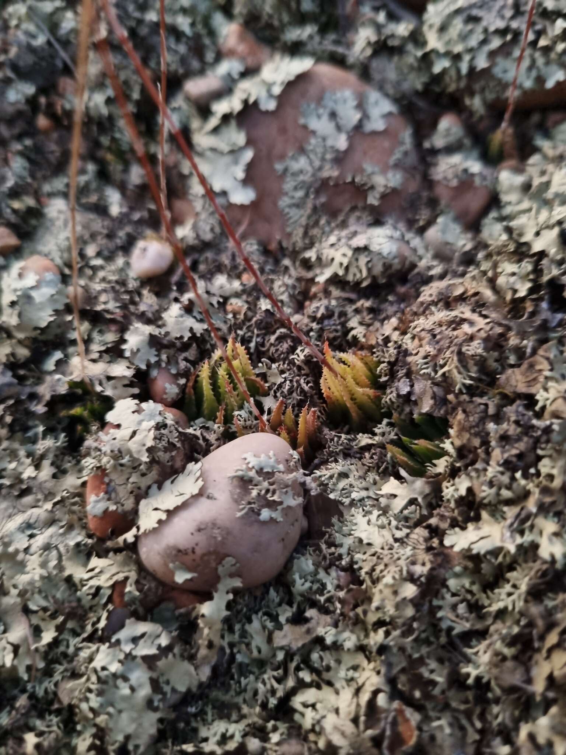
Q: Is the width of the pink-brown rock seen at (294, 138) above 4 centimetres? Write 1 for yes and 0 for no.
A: 1
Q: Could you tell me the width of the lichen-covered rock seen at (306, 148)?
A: approx. 5.7 centimetres
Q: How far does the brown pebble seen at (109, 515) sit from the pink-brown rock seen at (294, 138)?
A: approx. 13.0 centimetres
